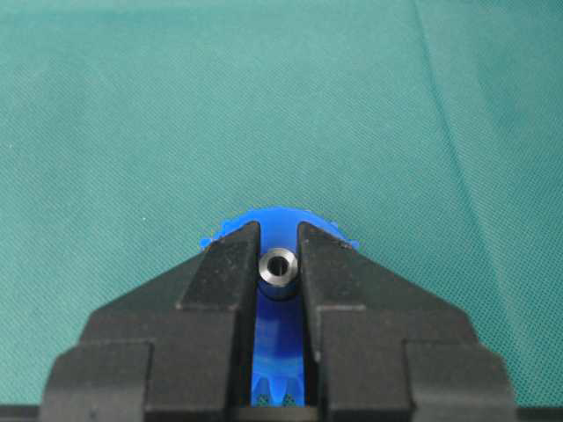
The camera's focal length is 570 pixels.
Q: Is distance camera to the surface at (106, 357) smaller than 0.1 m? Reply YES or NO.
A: YES
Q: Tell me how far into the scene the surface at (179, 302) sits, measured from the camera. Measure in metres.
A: approx. 0.098 m
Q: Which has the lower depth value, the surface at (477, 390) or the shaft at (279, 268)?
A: the surface at (477, 390)
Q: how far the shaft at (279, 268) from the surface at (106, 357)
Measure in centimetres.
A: approx. 8.2 cm
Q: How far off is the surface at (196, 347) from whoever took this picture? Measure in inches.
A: approx. 3.3 in
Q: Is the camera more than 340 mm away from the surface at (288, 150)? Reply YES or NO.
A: NO
